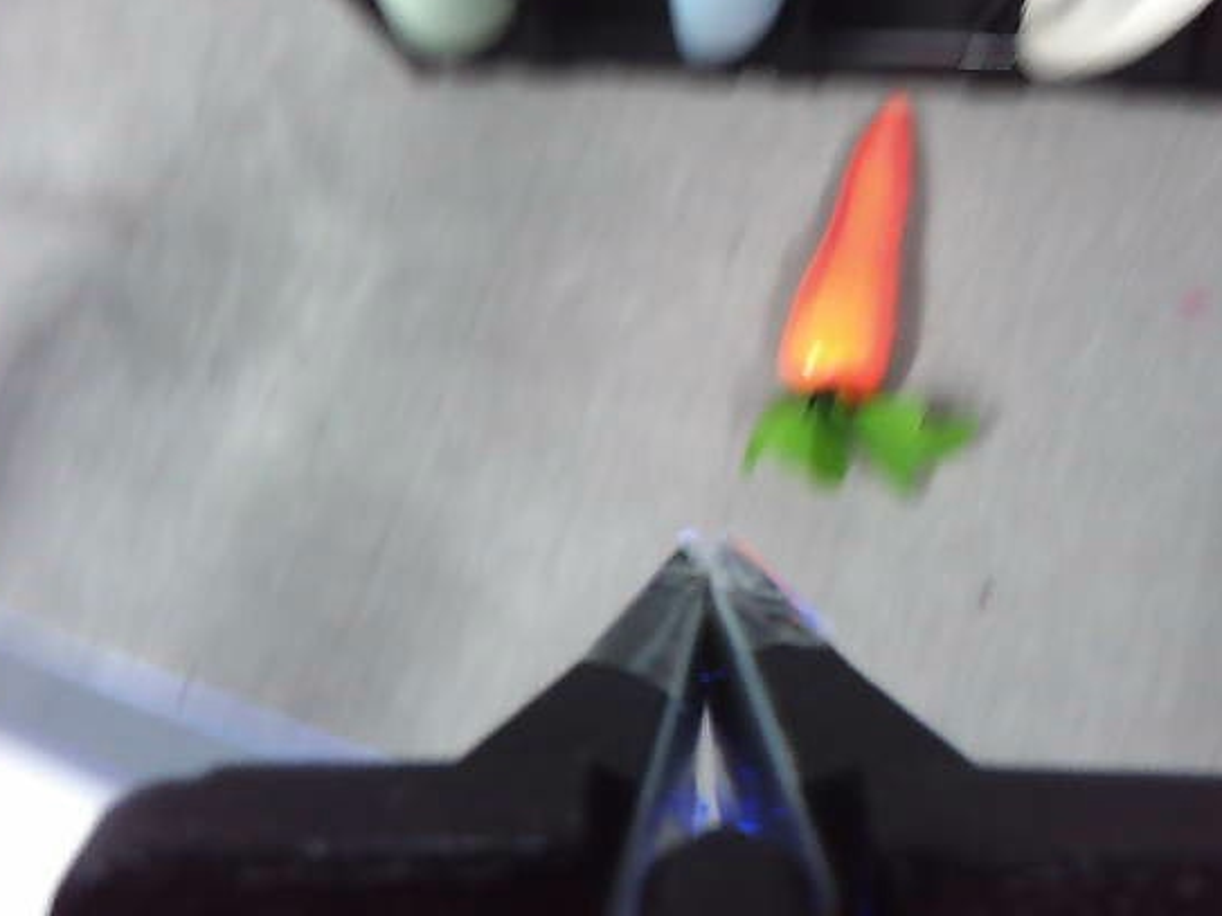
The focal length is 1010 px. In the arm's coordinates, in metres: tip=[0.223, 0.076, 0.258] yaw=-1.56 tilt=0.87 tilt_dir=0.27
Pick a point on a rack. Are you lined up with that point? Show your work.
Rack: at (917, 52)
Going straight down, the gripper lands at: (907, 761)
Gap right in the image ≈ 0.028 m
Gap up in the image ≈ 0.277 m
Image right, in the arm's axes = (cos(yaw), sin(yaw)) = (cos(-1.56), sin(-1.56)) = (0.011, -1.000)
Image up, in the arm's axes = (-sin(yaw), cos(yaw)) = (1.000, 0.011)
Move = gap right * image right + gap up * image up = 0.028 * (0.011, -1.000) + 0.277 * (1.000, 0.011) = (0.277, -0.025) m
Target = tip + move = (0.223, 0.076) + (0.277, -0.025) = (0.500, 0.051) m
Distance to move = sqrt(0.277^2 + (-0.025)^2) = 0.278 m
Lined up (within 0.02 m)? 0.278 >= 0.02, so no
